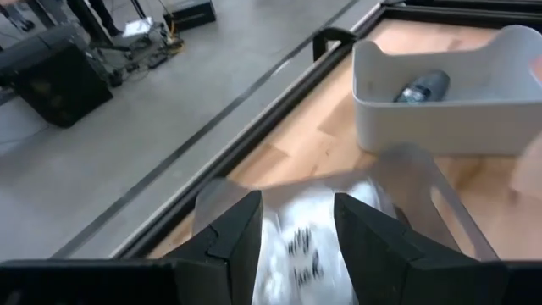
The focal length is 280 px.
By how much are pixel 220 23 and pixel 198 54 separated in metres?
0.67

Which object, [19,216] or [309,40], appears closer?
[19,216]

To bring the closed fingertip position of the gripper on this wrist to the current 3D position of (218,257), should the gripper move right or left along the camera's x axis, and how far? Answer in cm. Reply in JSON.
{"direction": "left", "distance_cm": 2.2}

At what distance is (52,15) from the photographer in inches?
106.79

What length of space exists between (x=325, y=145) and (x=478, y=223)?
179 mm

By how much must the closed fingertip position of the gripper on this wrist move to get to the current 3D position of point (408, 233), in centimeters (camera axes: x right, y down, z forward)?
(2.5, 0.1, -3.9)

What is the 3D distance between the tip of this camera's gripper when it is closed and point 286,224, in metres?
0.13

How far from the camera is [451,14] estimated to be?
483mm

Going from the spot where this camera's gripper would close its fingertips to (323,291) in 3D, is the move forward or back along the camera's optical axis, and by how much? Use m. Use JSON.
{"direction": "forward", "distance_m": 0.083}

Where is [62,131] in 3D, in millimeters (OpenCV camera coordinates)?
(-1706, -188, 2192)

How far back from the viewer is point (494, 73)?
34.0 cm

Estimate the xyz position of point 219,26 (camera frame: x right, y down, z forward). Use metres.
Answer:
(-0.596, -1.425, 3.032)

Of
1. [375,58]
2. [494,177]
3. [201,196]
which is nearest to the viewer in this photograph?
[201,196]

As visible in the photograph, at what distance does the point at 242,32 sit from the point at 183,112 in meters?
1.25

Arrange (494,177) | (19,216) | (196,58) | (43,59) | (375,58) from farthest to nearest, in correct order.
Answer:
(196,58) > (43,59) > (19,216) > (375,58) > (494,177)

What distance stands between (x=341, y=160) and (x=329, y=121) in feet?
0.24

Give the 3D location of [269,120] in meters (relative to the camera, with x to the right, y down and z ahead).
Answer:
(-0.005, -0.049, 0.392)

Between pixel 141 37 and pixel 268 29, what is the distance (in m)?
1.41

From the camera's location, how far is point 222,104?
2027 millimetres

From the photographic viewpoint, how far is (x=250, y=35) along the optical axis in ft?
8.99

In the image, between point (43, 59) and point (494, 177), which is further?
point (43, 59)

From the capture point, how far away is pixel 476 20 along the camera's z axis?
1.526ft

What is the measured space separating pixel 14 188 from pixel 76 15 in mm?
1827

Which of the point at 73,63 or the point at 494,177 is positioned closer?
the point at 494,177

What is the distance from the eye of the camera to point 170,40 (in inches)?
115.15

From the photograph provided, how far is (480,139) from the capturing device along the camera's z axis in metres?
0.28

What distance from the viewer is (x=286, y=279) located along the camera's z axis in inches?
7.42
